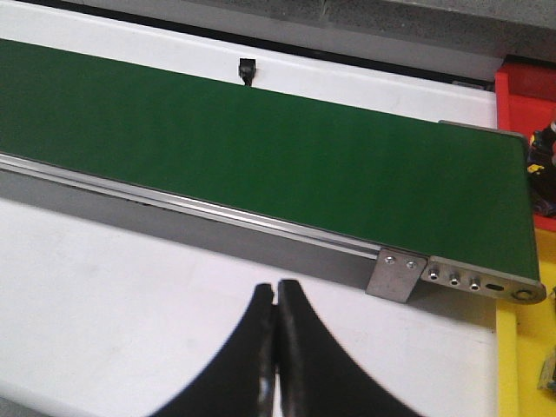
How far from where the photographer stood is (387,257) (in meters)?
0.317

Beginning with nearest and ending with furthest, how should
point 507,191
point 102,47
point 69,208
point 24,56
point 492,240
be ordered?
point 492,240 → point 507,191 → point 69,208 → point 24,56 → point 102,47

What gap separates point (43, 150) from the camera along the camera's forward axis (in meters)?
0.368

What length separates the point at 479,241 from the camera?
1.038ft

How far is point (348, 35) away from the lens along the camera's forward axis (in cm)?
54.6

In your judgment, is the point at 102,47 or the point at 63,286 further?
the point at 102,47

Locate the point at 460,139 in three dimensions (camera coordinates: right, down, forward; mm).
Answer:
(166, -53, 385)

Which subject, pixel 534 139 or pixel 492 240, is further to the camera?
pixel 534 139

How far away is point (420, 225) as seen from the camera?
32.5 centimetres

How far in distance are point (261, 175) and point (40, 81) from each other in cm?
25.4

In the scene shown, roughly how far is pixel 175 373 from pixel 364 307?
0.519 ft

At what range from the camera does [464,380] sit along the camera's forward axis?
1.056 feet

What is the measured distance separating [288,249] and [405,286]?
0.105m

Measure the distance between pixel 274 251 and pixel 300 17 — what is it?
317 mm

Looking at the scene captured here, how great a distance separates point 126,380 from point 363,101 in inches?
15.50

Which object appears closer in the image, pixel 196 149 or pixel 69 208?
pixel 196 149

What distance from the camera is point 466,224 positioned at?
326 millimetres

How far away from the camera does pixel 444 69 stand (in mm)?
546

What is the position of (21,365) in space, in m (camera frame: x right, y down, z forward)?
(-0.191, 0.125, 0.324)

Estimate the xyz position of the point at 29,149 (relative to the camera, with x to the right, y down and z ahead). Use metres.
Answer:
(-0.210, -0.042, 0.369)

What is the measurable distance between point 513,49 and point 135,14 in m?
0.504

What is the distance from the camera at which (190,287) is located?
366 mm

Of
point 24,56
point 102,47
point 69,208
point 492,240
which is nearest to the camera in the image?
point 492,240
